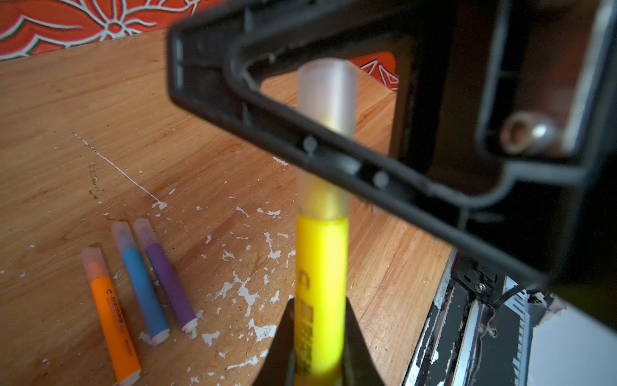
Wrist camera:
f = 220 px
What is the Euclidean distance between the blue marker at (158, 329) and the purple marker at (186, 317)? ~2.4 cm
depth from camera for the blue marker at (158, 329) ~20.8 cm
